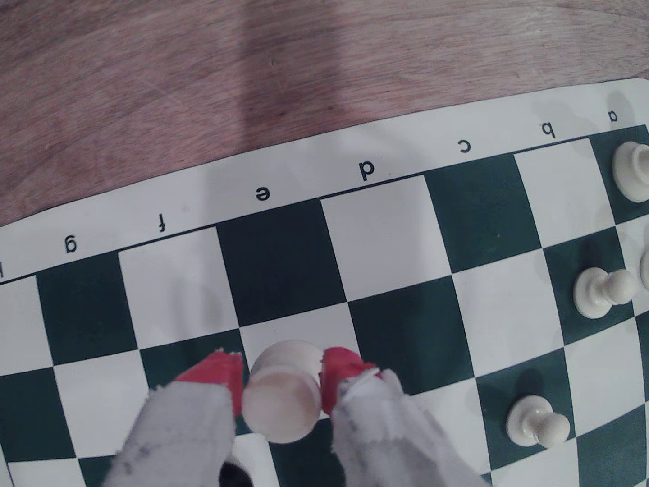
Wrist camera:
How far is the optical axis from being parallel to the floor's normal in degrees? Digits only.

9

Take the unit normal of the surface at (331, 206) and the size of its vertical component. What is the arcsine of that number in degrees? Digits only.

90

